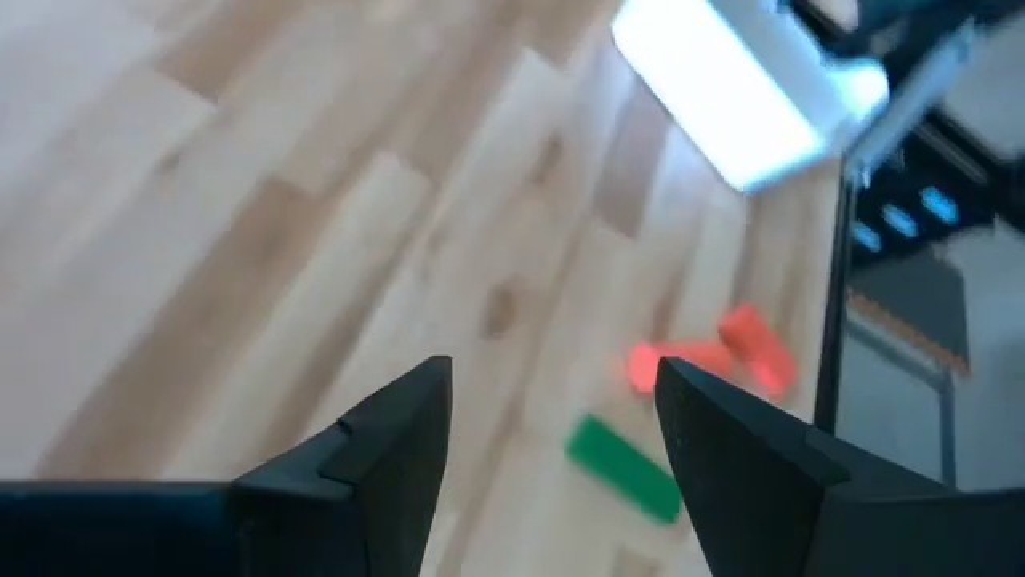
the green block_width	1.0 in.
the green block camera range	11.7 in.
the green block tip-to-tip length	3.0 in.
